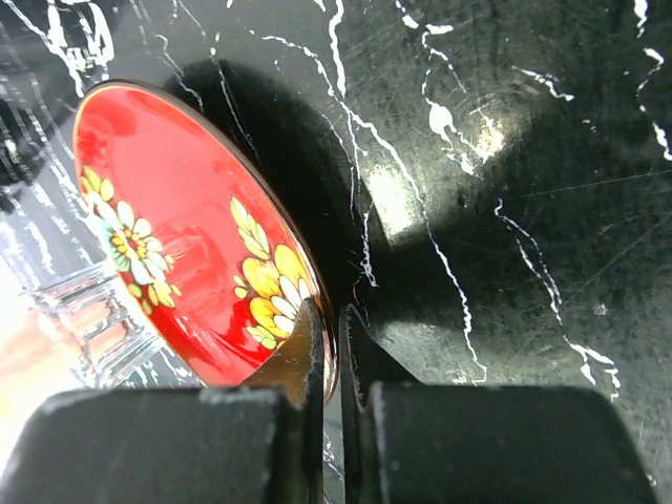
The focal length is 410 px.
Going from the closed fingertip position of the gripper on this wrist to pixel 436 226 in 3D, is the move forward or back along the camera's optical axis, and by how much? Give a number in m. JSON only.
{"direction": "back", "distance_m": 0.037}

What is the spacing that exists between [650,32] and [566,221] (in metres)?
0.037

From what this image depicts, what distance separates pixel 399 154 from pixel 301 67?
37mm

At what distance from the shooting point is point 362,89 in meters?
0.106

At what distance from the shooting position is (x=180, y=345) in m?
0.219

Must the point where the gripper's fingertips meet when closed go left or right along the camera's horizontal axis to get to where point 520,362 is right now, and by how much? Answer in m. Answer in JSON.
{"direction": "right", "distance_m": 0.054}

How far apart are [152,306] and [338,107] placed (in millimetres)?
158

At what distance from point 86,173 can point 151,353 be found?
0.127 metres

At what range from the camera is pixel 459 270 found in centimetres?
11.5

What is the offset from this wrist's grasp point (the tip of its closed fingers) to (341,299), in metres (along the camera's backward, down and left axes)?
(-0.003, -0.003, -0.002)

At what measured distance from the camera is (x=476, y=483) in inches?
1.14

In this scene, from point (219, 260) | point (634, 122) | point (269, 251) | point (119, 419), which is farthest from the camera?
point (219, 260)

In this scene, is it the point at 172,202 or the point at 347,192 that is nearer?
the point at 347,192

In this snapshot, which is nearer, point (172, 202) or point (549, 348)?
point (549, 348)

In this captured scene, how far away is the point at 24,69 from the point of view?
22.2 centimetres

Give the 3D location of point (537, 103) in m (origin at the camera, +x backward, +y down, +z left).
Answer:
(-0.083, -0.031, -0.040)

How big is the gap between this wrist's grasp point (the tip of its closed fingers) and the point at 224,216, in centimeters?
5.5

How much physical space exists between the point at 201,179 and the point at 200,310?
8.1 cm

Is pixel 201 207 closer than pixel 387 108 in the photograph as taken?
No

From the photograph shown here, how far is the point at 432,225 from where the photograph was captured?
11.3cm

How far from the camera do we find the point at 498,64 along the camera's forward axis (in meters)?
0.084

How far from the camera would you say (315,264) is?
0.427ft

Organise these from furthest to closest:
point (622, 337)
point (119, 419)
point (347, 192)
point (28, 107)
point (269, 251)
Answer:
point (28, 107) > point (269, 251) > point (347, 192) > point (622, 337) > point (119, 419)

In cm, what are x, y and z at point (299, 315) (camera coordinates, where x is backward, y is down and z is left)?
(-12.5, 1.8, 1.2)

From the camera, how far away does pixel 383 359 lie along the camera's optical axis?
9.0 centimetres

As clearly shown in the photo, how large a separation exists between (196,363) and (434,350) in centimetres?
13.8

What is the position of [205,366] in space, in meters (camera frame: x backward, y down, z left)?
(-0.217, 0.059, 0.072)
